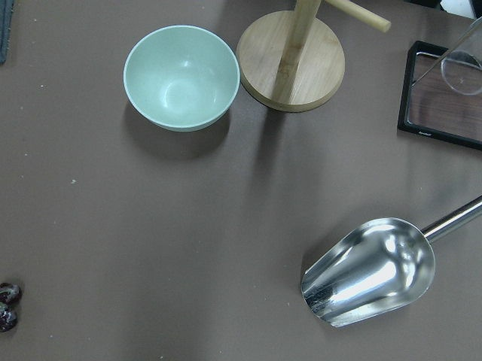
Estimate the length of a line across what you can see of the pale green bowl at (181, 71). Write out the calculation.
True size ≈ 13.2 cm
Edges: (130, 51), (231, 102)
Size in pixels = √((231 − 130)² + (102 − 51)²) = 113 px
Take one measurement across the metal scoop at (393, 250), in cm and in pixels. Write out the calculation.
True size ≈ 9.5 cm
Edges: (382, 218), (411, 302)
Size in pixels = √((411 − 382)² + (302 − 218)²) = 89 px
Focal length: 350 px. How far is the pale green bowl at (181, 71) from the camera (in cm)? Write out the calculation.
Depth = focal length × true size / size in pixels = 350 × 13.2 / 113 = 40.9 cm
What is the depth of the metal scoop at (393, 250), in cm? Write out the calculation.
Depth = focal length × true size / size in pixels = 350 × 9.5 / 89 = 37.4 cm
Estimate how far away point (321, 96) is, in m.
0.461
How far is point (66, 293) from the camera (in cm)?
39.1
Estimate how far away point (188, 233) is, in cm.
41.6
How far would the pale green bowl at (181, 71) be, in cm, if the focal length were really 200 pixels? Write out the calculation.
Depth = focal length × true size / size in pixels = 200 × 13.2 / 113 = 23.4 cm
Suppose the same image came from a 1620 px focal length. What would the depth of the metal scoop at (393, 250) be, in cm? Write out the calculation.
Depth = focal length × true size / size in pixels = 1620 × 9.5 / 89 = 172.9 cm
